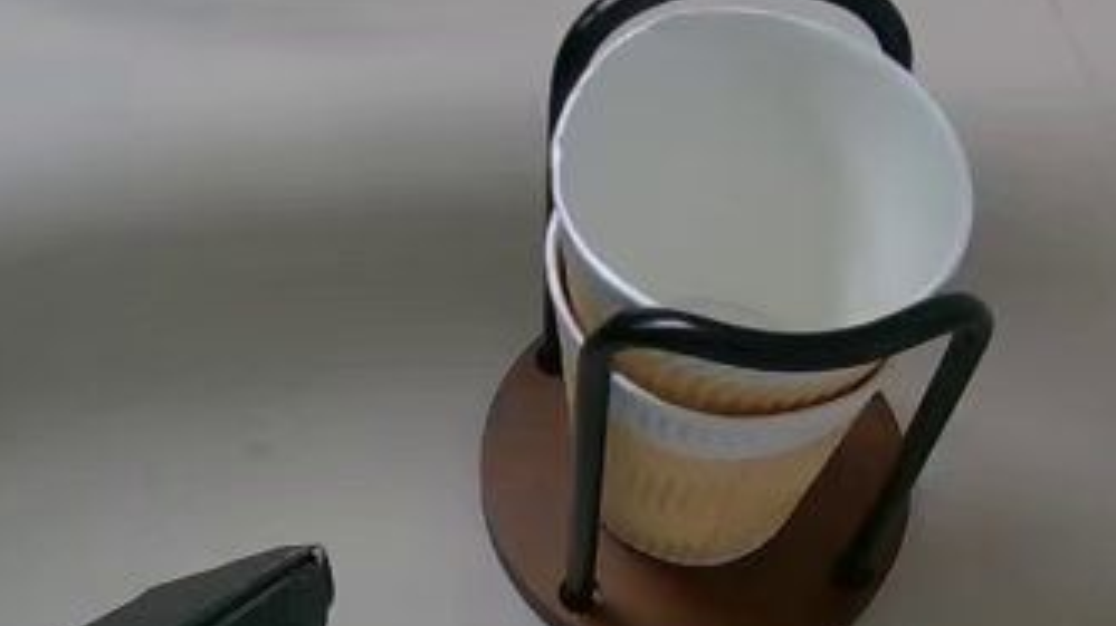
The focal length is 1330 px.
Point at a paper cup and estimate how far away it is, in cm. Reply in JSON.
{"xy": [752, 172], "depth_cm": 25.4}
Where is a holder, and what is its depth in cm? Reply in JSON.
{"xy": [752, 617], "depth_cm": 28.7}
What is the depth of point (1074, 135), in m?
0.381
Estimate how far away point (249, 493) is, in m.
0.302
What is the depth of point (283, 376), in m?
0.318
